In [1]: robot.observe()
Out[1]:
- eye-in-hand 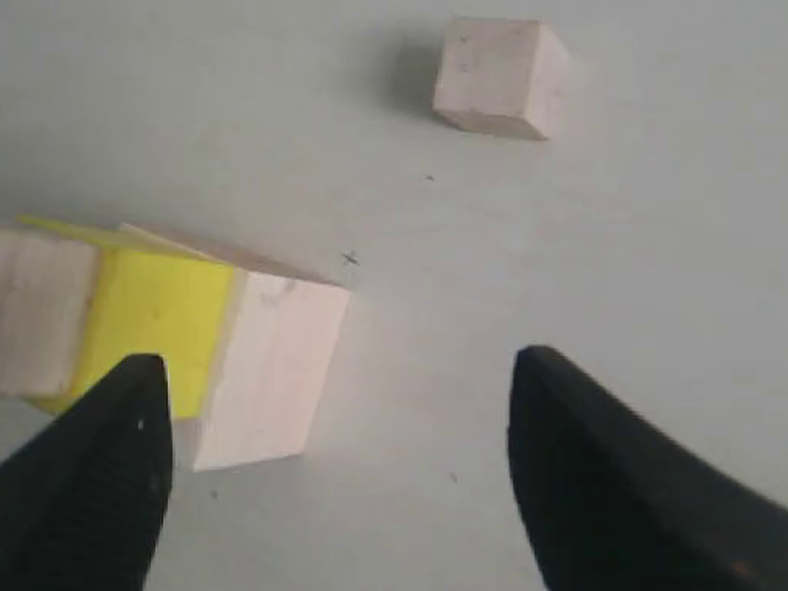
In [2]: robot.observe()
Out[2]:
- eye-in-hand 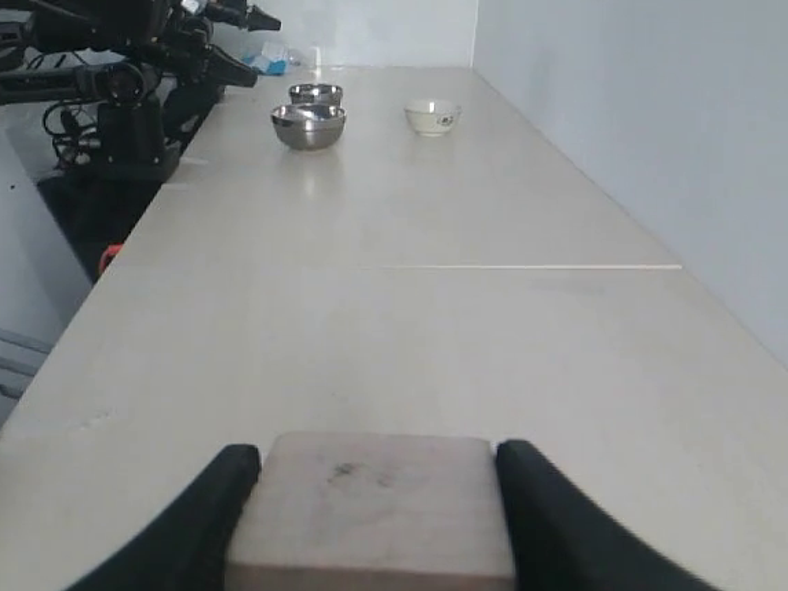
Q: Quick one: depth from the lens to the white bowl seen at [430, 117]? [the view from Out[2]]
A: 131.0cm
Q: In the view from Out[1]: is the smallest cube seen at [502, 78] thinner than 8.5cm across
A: yes
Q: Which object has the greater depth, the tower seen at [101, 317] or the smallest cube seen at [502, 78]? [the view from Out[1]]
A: the smallest cube
